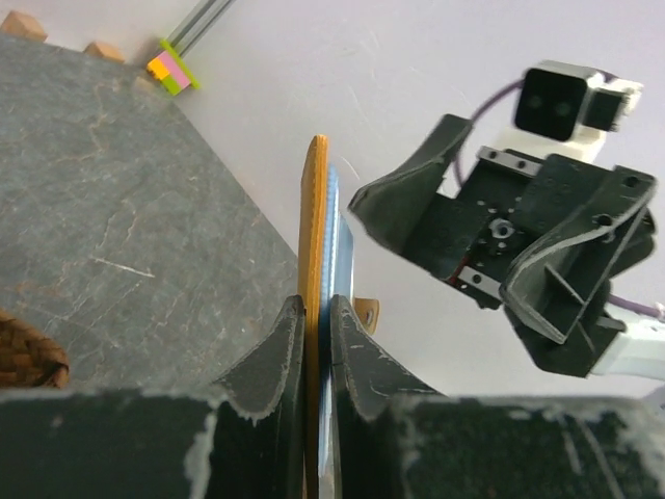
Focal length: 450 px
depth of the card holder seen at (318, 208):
13 centimetres
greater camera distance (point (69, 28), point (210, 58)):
point (210, 58)
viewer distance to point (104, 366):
34 centimetres
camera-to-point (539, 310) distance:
23 centimetres
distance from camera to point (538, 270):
20 centimetres
